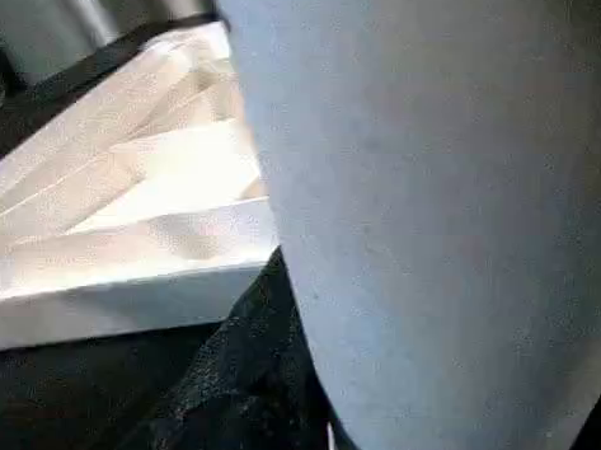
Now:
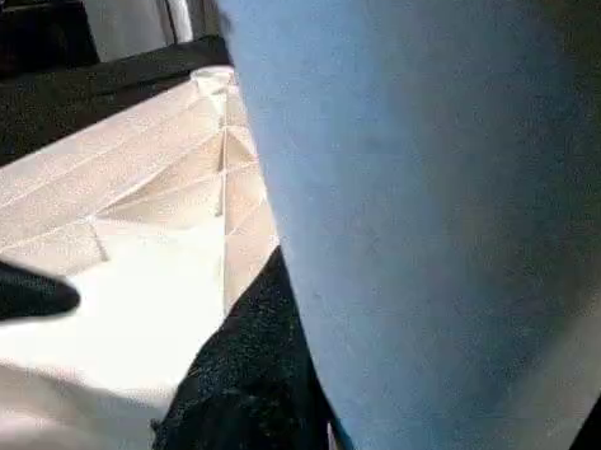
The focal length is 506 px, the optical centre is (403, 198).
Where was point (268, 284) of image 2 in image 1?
on the gripper
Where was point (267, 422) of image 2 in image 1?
on the gripper
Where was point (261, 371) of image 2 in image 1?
on the gripper
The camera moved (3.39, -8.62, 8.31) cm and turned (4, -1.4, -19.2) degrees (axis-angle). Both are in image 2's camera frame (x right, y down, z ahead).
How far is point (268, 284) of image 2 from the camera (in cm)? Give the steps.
Match in image 1: it moves with the camera, so can't triangulate
Depth by eye ≈ 8.0 cm
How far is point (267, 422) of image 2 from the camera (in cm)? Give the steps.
Match in image 1: it moves with the camera, so can't triangulate
Depth by eye ≈ 6.1 cm
